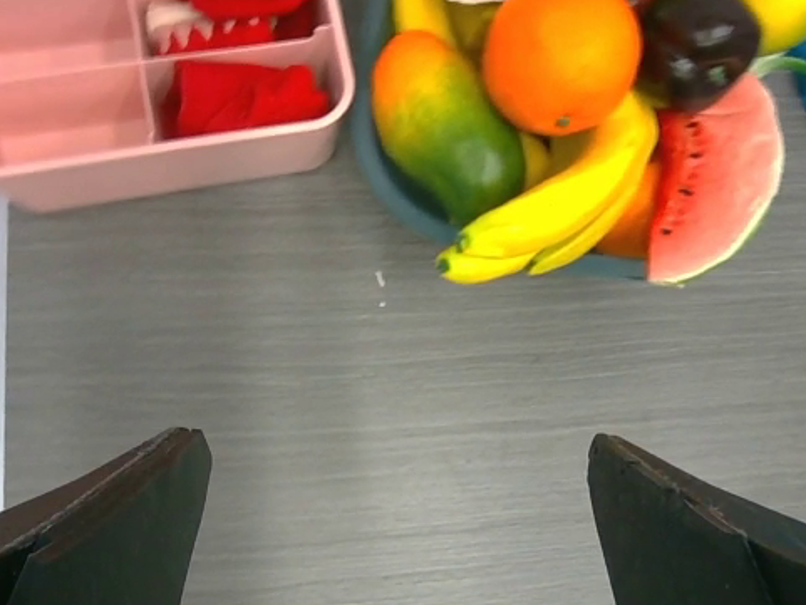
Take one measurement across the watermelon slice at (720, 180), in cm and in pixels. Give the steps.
Physical size ≈ 6.1 cm
Edge pixels: (663, 174), (778, 186)
Size in the image = √((778 - 663)² + (186 - 174)²) = 116 px
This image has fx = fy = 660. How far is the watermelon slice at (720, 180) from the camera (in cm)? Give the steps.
Depth = focal length × physical size / size in the image = 660 × 6.1 / 116 = 34.7 cm
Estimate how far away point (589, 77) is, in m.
0.304
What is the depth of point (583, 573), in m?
0.442
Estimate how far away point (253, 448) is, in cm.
42.7
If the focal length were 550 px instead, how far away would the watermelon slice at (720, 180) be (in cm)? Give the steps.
Depth = focal length × physical size / size in the image = 550 × 6.1 / 116 = 28.9 cm
